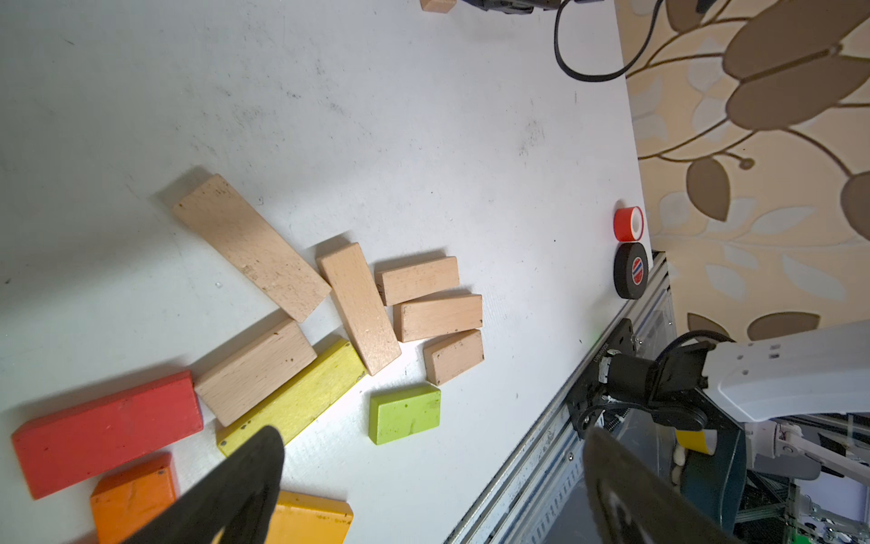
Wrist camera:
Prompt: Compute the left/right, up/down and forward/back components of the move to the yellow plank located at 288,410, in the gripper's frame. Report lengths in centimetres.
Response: Using the gripper's own axes, the move from the fingertips to the yellow plank located at 288,410 is 9.1 cm left, 7.1 cm down and 7.0 cm forward.

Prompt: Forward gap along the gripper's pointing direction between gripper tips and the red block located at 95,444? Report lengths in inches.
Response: 1.1 in in the pointing direction.

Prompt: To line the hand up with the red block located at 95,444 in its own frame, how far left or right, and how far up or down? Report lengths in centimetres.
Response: Aligning the claw with the red block located at 95,444 in the gripper's frame takes 15.7 cm left and 4.2 cm down.

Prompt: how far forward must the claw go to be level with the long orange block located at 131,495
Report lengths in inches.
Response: 0.9 in from the fingertips.

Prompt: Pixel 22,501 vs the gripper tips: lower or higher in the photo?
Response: Pixel 22,501 is lower in the photo.

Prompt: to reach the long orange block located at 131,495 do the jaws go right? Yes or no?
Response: no

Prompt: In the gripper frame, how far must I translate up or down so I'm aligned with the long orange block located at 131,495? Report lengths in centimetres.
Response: The gripper's vertical error to the long orange block located at 131,495, expressed in its own frame, is 7.0 cm down.

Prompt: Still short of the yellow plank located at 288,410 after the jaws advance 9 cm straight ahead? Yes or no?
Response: no

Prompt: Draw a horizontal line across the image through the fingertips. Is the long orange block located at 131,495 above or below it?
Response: In the image, the long orange block located at 131,495 is below the fingertips.

